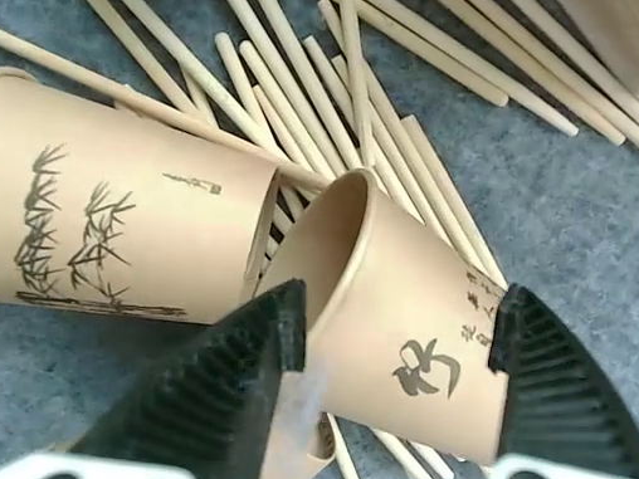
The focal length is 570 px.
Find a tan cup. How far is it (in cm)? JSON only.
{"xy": [66, 203], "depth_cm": 14.8}
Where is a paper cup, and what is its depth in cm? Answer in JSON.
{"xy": [400, 313], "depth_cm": 14.8}
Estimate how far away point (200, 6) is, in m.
0.206
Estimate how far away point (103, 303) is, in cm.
16.2
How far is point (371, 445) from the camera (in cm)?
23.5
